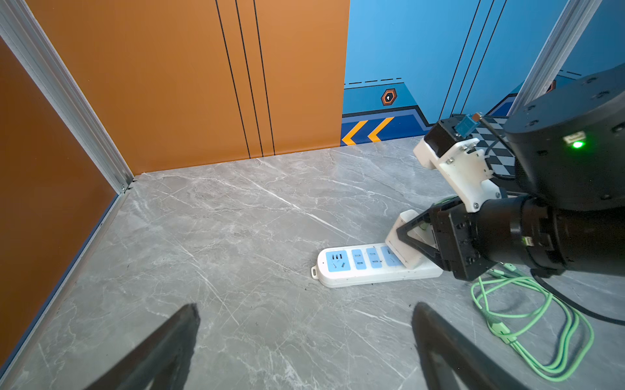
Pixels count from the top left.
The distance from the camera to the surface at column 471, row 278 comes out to twenty-one centimetres.
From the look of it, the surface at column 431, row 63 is fifty-eight centimetres from the camera.
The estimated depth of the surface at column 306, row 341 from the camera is twenty-nine centimetres.
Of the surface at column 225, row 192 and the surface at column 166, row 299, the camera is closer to the surface at column 166, row 299.
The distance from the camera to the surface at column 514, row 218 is eighteen centimetres.
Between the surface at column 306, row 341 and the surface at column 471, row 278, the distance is twenty-one centimetres.
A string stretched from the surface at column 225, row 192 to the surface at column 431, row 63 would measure sixty-two centimetres.
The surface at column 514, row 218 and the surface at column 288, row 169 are forty-five centimetres apart.
